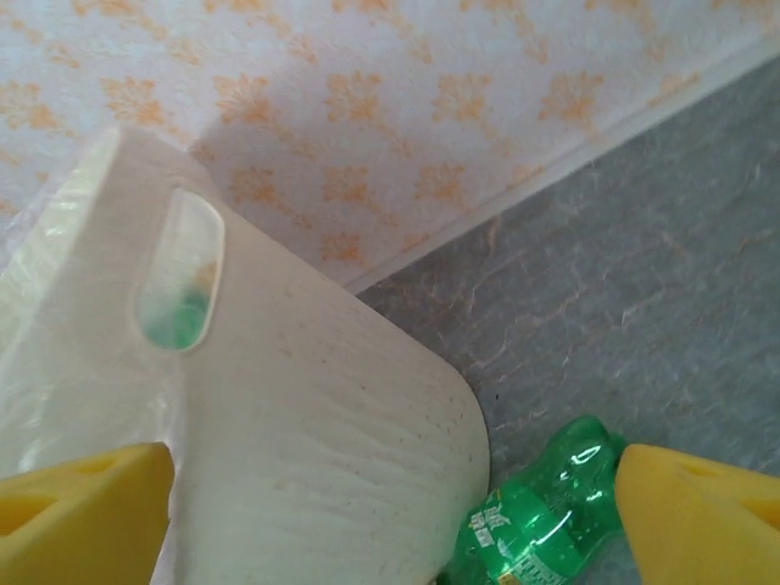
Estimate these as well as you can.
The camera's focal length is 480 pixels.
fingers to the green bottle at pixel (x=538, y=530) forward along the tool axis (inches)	4.0
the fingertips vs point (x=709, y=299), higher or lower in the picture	lower
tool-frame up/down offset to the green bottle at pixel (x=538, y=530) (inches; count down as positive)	6.1
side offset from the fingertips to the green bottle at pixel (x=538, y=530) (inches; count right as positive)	3.0
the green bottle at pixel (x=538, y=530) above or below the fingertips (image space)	below
